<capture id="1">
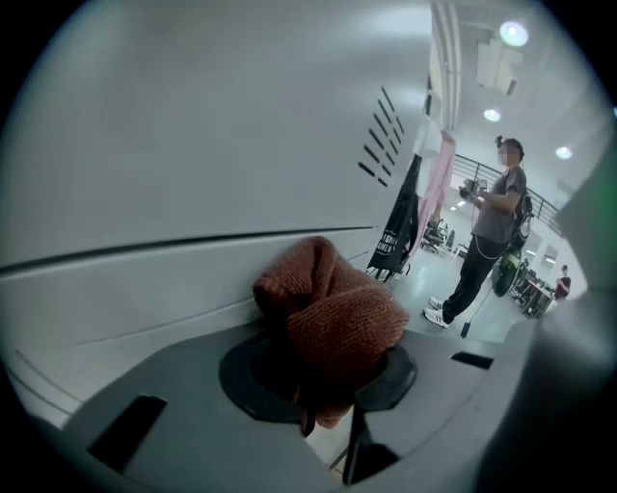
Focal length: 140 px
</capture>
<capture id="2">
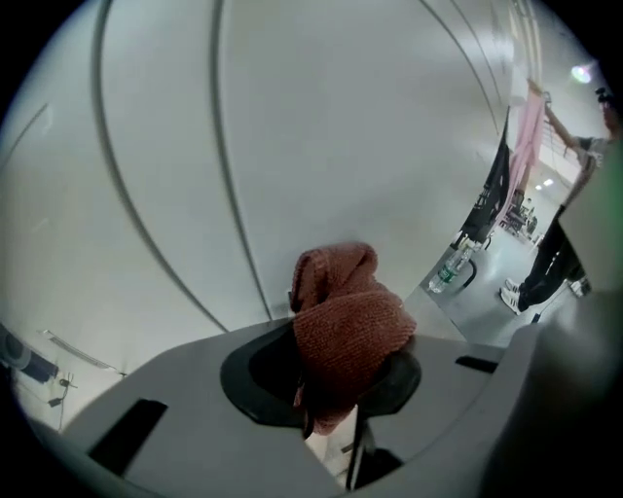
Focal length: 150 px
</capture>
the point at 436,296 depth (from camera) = 61.3cm
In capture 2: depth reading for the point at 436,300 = 59.9cm
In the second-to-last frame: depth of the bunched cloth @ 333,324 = 7.2cm
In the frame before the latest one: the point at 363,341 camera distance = 6.5cm
